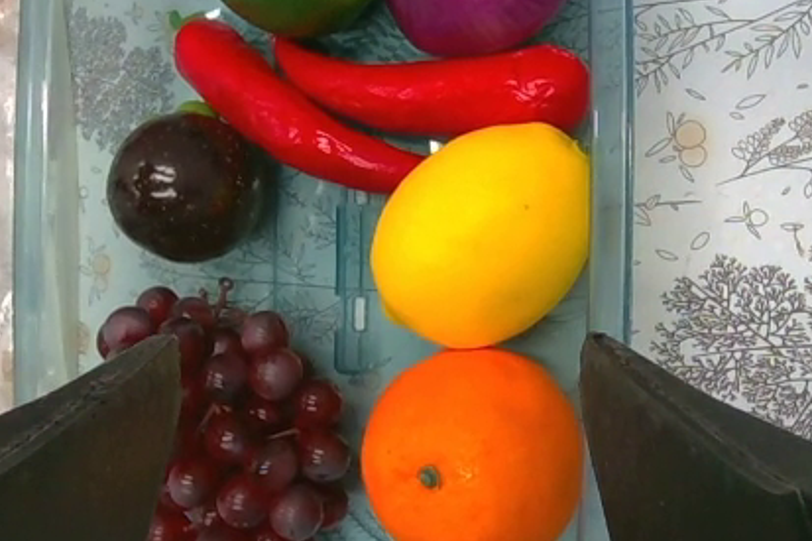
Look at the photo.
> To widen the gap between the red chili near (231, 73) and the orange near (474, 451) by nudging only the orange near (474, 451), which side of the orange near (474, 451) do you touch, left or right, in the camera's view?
Left.
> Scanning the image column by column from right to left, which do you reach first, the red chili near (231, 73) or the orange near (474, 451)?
The orange.
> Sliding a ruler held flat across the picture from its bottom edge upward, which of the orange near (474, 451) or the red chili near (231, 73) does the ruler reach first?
The orange.
